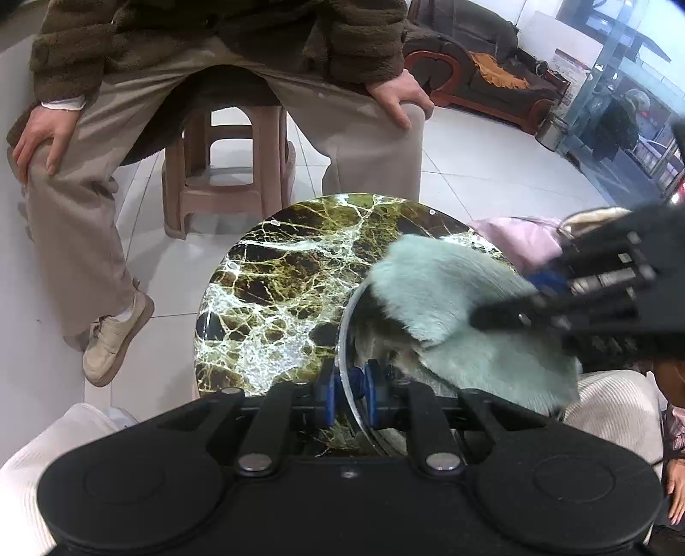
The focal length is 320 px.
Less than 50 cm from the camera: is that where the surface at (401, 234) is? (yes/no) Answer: yes
